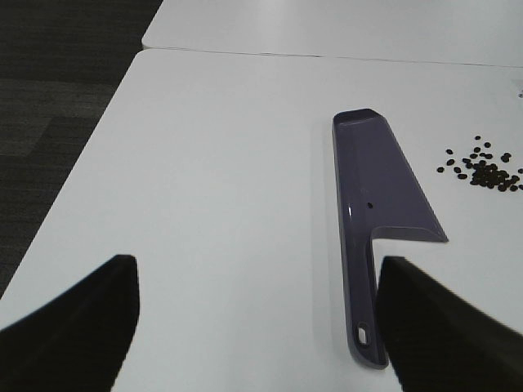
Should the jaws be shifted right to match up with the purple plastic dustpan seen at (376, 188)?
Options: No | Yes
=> Yes
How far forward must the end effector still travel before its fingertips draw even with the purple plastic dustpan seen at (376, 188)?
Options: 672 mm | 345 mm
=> 345 mm
